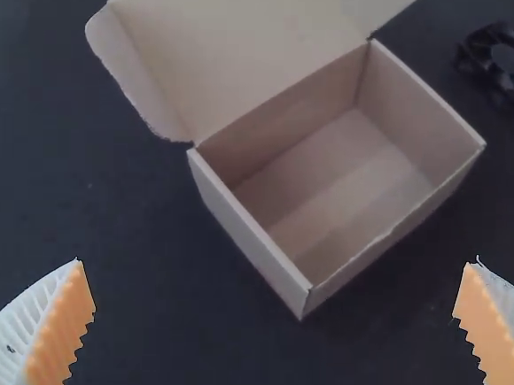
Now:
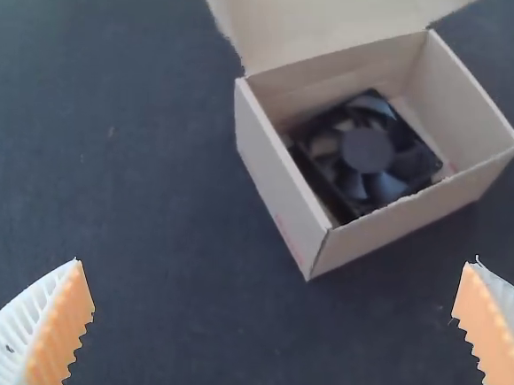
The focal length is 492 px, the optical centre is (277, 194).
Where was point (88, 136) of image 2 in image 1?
[69, 194]
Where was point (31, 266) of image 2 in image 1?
hidden
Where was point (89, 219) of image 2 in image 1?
hidden
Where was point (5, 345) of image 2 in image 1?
on the gripper
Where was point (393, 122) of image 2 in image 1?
moved
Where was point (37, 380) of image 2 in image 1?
on the gripper
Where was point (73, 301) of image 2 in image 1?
on the gripper
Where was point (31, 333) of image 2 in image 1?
on the gripper
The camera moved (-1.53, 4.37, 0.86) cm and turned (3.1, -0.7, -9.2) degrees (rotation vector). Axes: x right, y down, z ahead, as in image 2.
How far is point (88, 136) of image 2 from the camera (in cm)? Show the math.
In image 1: (69, 194)
Lens distortion: too large to triangulate
Estimated depth: about 39.9 cm
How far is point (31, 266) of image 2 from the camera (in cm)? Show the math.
In image 1: hidden, so can't triangulate
Estimated depth: about 33.7 cm
